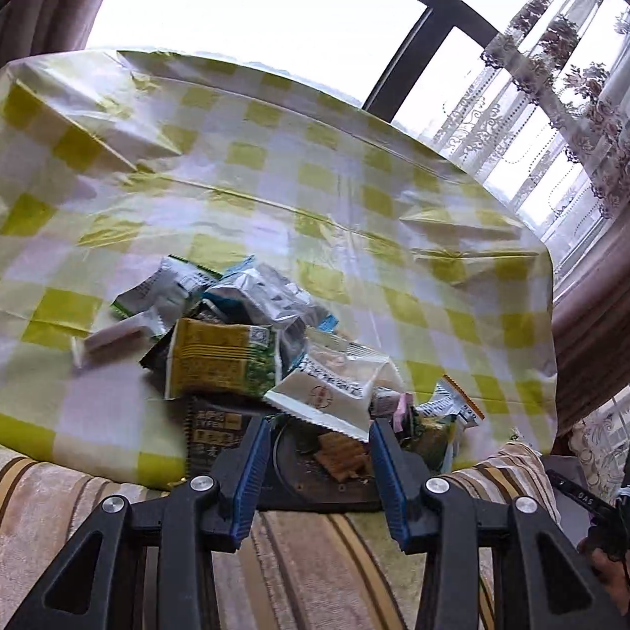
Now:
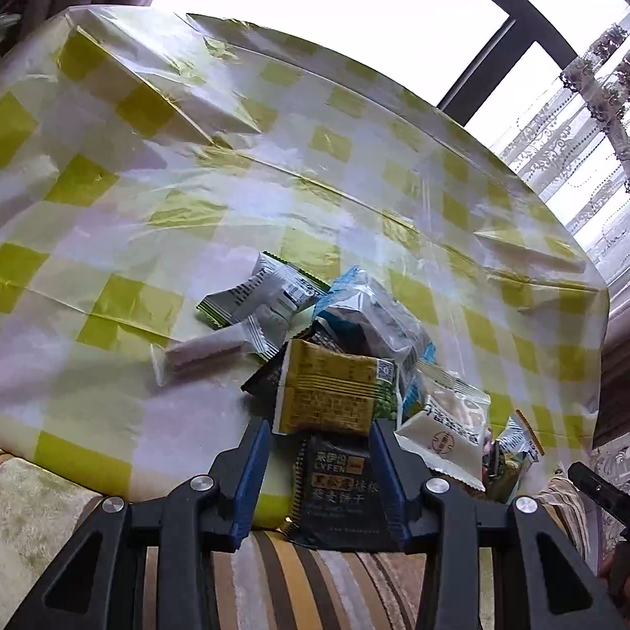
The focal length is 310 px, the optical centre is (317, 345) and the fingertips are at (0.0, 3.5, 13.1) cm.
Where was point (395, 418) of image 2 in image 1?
[273, 377]
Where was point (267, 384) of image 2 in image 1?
[161, 358]
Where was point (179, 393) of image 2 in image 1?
[95, 372]
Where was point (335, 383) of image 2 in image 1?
[211, 349]
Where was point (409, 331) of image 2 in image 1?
[296, 303]
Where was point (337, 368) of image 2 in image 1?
[212, 336]
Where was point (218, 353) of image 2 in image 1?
[122, 338]
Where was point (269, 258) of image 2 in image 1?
[171, 259]
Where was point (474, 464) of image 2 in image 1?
[358, 417]
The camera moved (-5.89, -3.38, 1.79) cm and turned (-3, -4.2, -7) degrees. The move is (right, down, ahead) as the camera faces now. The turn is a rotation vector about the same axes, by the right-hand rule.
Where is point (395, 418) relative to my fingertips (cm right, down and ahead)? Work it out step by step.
Match in image 1: (273, 377)
Lens distortion: small
Corrected for the turn = (273, 377) rotated by (3, 4.2, 7) degrees = (294, 356)
Shift in x = 294 - 395 = -101 px
Pixels from centre = 294 - 317 = -23 px
Depth = (focal length · move right - pixels from centre · move ahead) / shift = (310 · (-5.89) - (-23) · 1.79) / (-101) = (-1825.9 - (-41.17)) / (-101) = -1784.73 / (-101) = 17.7 cm
Right of the camera ≈ 4.6 cm
Down from the camera ≈ 4.3 cm
From the fingertips = (right, down, depth) - fingertips = (4.6, 4.3, 17.7) - (0.0, 3.5, 13.1) = (4.6, 0.8, 4.6) cm
Between the fingers? no
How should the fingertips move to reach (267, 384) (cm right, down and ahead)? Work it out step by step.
Match in image 1: (161, 358)
Lens distortion: too large to triangulate
Estimated depth ≈ 16.5 cm
Right of the camera = (x - centre x) · depth / focal length = (267 - 317) · 16.5 / 310 = -2.7 cm
Down from the camera = (y - centre y) · depth / focal length = (384 - 345) · 16.5 / 310 = 2.1 cm
From the fingertips = (right, down, depth) - fingertips = (-2.7, 2.1, 16.5) - (0.0, 3.5, 13.1) = (-2.7, -1.4, 3.4) cm
Between the fingers? no
